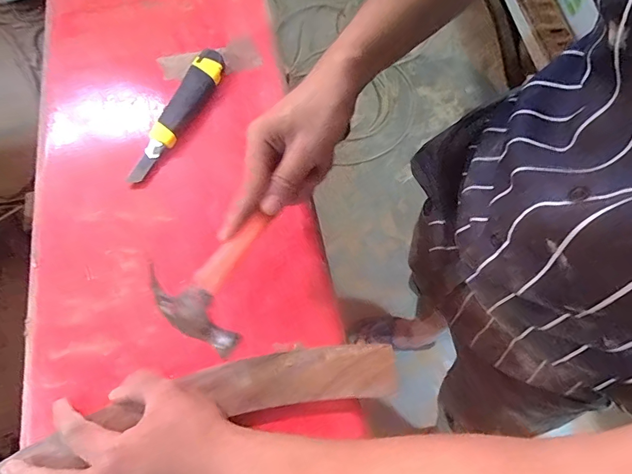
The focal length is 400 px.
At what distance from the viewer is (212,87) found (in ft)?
1.614

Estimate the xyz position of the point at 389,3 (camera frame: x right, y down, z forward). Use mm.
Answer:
(65, -205, 355)

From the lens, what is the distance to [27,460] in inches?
13.36

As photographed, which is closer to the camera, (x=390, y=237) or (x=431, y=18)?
(x=431, y=18)

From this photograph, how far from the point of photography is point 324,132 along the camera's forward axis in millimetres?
347

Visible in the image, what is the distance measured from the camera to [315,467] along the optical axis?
0.773 feet

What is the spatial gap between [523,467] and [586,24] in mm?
1850

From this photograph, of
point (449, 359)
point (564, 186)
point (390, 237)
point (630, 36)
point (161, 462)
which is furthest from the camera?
point (390, 237)

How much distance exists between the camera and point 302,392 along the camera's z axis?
0.356m

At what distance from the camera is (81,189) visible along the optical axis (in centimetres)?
46.9

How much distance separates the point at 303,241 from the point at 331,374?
13.4 centimetres

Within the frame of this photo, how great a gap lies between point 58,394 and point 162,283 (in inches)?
5.25

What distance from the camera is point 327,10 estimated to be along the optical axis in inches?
71.27

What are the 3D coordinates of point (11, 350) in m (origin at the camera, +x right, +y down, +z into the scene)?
(-1.011, 0.377, 1.340)

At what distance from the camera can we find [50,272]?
0.414 meters

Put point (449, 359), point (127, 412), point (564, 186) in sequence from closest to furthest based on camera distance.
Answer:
point (564, 186)
point (127, 412)
point (449, 359)

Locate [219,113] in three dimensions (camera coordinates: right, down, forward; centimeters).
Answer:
(-11.6, -14.7, 48.4)

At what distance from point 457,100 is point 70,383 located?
5.628 feet

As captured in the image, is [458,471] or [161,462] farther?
[161,462]

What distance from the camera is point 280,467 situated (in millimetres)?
250

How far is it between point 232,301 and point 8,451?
135.8 centimetres

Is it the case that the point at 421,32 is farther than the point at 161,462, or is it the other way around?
the point at 421,32

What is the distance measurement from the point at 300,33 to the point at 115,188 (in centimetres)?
155.3
